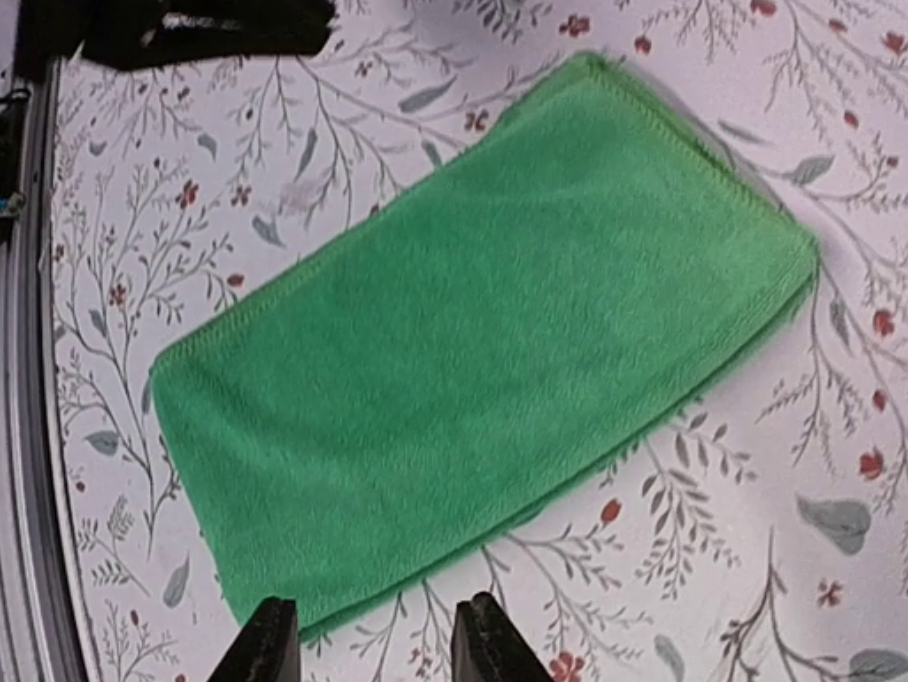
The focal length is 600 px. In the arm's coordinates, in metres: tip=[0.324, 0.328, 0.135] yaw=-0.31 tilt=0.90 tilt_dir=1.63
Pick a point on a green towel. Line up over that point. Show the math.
Green towel: pixel (425, 381)
Going straight down, the gripper lands at: (524, 568)
Error right in the image ≈ -0.032 m
Error up in the image ≈ 0.075 m
Image right, in the arm's axes = (cos(yaw), sin(yaw)) = (cos(-0.31), sin(-0.31)) = (0.952, -0.305)
Image up, in the arm's axes = (-sin(yaw), cos(yaw)) = (0.305, 0.952)
Move = error right × image right + error up × image up = -0.032 × (0.952, -0.305) + 0.075 × (0.305, 0.952) = (-0.008, 0.081) m
Goal = tip + move = (0.324, 0.328) + (-0.008, 0.081) = (0.316, 0.409) m
Distance to move = √((-0.008)² + 0.081²) = 0.081 m
Lined up before the move (within 0.02 m)? 0.081 ≥ 0.02, so no
